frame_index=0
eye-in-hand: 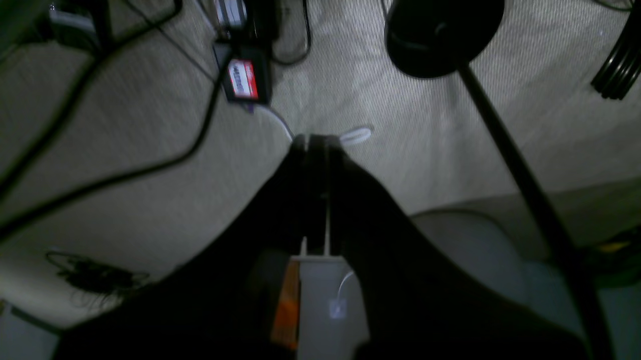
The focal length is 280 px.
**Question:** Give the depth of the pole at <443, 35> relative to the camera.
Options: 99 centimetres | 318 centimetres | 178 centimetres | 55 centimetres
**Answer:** 55 centimetres

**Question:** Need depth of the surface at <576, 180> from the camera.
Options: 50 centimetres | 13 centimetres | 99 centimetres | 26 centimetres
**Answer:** 99 centimetres

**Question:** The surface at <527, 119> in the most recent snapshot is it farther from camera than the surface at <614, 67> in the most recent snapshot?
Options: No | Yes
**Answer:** Yes

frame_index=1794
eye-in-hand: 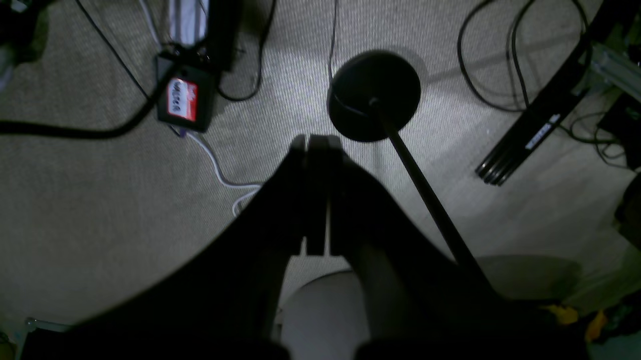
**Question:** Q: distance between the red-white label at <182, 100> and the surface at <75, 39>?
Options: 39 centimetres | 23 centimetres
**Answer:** 23 centimetres

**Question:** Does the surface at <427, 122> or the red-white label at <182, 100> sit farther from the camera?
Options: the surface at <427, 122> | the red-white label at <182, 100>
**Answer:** the surface at <427, 122>

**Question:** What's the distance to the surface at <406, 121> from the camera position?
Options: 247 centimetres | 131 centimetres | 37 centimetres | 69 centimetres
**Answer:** 69 centimetres

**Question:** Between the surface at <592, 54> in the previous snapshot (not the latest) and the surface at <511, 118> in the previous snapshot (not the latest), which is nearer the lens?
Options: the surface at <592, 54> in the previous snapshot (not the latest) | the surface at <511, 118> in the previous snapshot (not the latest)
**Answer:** the surface at <592, 54> in the previous snapshot (not the latest)

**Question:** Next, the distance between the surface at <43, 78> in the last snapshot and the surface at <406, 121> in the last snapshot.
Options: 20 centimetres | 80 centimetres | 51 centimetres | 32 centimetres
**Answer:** 80 centimetres

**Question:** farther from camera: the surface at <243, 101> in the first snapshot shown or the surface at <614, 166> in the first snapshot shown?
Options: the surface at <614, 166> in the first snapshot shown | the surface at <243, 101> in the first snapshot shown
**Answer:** the surface at <614, 166> in the first snapshot shown

